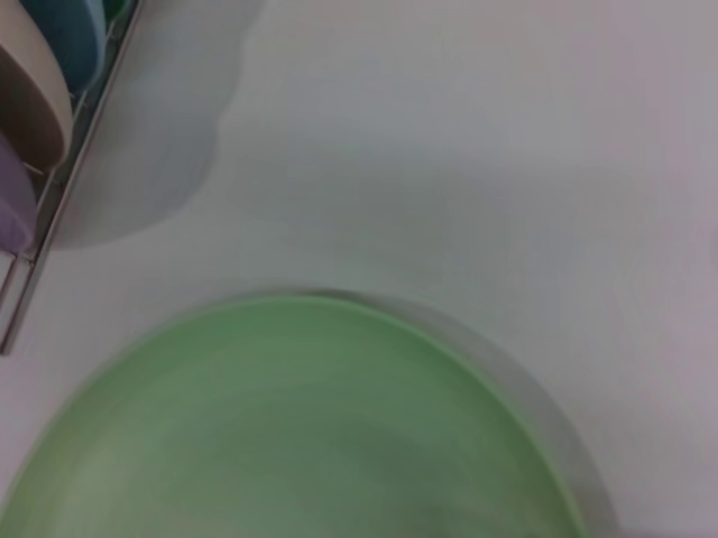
Given the surface at (594, 443) and the surface at (168, 202), return the one closer to the camera. surface at (594, 443)
Estimate the camera's range to the surface at (229, 295). Answer in cm. Leave out the unit. 26
please estimate depth for the surface at (58, 155)
Answer in cm. Leave out the unit. 26
Given 10 centimeters, is the surface at (573, 219) nearer the camera than that? no
I need to know: is the surface at (461, 325) over 15 centimeters from the camera? yes
